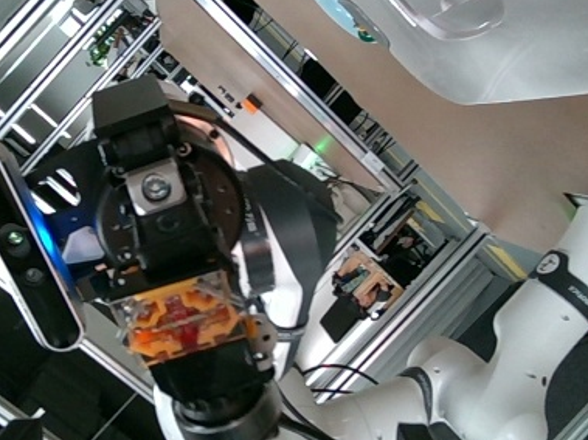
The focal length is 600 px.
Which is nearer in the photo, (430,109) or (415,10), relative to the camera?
(415,10)

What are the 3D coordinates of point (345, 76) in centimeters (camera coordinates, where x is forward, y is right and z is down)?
(138.4, 11.6, -32.9)

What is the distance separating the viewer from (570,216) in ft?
3.44

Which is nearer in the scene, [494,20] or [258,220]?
[258,220]

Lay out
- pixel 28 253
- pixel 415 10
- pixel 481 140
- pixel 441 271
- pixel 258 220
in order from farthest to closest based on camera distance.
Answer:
1. pixel 441 271
2. pixel 481 140
3. pixel 415 10
4. pixel 258 220
5. pixel 28 253

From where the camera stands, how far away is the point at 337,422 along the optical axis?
81.5 centimetres

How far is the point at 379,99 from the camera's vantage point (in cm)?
133.3

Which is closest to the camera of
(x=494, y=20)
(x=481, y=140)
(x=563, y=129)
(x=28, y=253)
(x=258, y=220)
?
(x=28, y=253)

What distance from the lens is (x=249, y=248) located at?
34.8cm

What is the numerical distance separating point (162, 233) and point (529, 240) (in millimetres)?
1224

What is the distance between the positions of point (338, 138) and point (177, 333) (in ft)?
6.62

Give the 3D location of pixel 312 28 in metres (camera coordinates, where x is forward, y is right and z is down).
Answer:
(1.258, 0.038, -0.402)

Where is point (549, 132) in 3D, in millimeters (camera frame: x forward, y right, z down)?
(841, 351, -121)

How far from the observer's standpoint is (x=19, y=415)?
4.825 feet

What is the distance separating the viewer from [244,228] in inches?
13.27

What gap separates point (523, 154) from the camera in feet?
3.20

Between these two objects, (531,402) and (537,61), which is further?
(531,402)

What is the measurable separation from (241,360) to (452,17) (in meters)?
0.28

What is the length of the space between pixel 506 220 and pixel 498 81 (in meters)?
0.98

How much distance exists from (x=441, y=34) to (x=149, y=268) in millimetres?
295

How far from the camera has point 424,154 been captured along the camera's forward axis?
1426mm

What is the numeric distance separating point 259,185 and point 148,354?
114mm

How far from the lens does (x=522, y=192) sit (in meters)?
1.14
